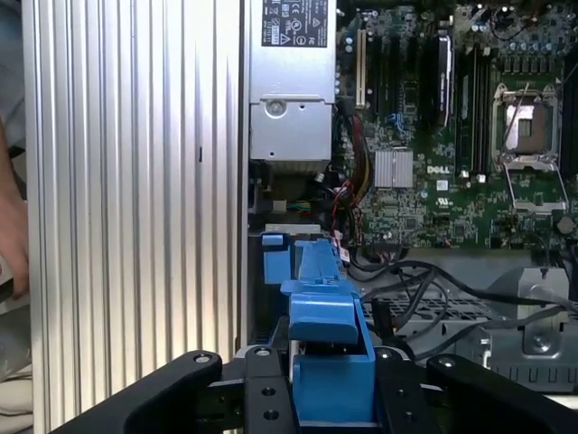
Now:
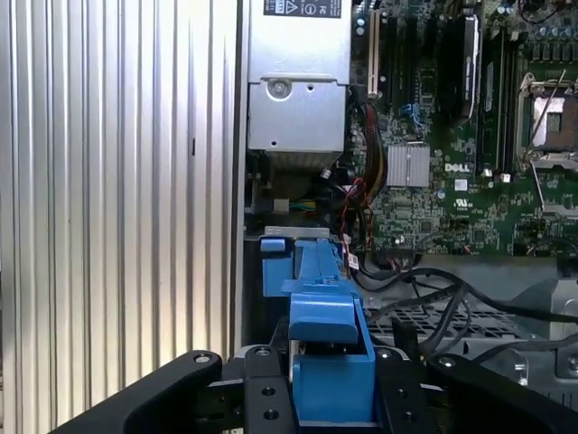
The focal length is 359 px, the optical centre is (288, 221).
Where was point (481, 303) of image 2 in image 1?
[462, 292]
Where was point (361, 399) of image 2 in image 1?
on the gripper
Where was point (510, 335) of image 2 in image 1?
[483, 318]
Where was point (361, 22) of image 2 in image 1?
[350, 40]
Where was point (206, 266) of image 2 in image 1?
[213, 262]
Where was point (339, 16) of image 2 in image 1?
[325, 46]
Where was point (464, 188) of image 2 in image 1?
[445, 188]
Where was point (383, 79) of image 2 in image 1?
[370, 91]
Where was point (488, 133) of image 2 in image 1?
[464, 138]
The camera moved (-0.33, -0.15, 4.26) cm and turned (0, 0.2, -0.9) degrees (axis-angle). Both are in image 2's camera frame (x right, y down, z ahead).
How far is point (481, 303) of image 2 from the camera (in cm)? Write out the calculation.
In image 1: (462, 292)
Lens distortion: small
Corrected for the turn = (462, 292) rotated by (0, -0.2, 0.9) degrees = (459, 295)
Parallax in x = 459 - 481 = -22 px
Pixels from centre = 459 - 288 = 171 px
Depth = (focal length · move right - pixels from centre · move ahead) / parallax = (359 · (-0.33) - 171 · 4.26) / (-22) = (-118.47 - 728.46) / (-22) = -846.93 / (-22) = 38.5 cm
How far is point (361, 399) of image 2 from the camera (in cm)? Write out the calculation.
In image 1: it moves with the camera, so can't triangulate
Estimated depth ≈ 10.3 cm
